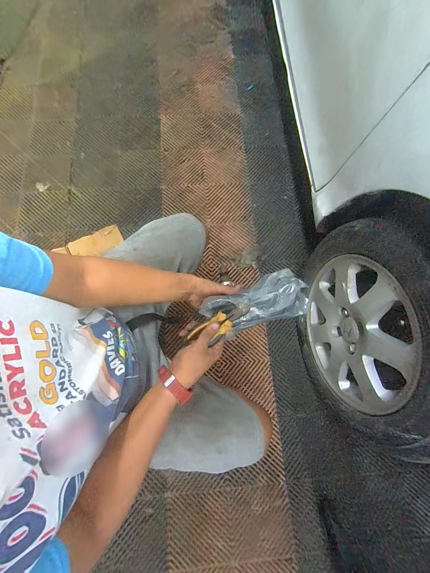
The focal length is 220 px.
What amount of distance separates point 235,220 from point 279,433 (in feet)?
2.872

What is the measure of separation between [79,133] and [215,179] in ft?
2.331

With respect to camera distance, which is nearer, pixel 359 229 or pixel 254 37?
pixel 359 229

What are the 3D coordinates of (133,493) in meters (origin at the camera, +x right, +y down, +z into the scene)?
(-0.119, 0.305, 0.298)

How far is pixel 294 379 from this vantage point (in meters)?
0.802

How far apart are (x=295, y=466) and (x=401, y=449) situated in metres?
0.417

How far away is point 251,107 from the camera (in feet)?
3.857

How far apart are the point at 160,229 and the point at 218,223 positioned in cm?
48.7

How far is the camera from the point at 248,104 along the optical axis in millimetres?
1181

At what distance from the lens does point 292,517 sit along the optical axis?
670 millimetres

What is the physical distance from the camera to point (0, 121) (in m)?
1.044

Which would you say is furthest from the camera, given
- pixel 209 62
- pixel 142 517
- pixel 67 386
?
pixel 209 62

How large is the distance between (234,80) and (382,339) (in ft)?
4.696

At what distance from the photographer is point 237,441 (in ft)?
1.455

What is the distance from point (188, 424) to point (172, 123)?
1303 mm

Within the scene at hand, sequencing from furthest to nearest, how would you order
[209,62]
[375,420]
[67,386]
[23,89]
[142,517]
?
[209,62]
[23,89]
[142,517]
[375,420]
[67,386]

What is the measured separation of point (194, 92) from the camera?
116.1cm

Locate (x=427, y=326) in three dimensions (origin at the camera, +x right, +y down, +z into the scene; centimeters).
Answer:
(39.1, 7.6, 39.4)

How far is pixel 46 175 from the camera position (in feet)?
3.190

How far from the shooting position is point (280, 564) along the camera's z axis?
2.067 ft

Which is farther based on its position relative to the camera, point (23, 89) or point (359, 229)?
point (23, 89)

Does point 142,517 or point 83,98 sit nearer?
point 142,517

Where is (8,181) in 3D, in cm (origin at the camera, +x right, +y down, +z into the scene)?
(-89.7, -45.2, 96.3)
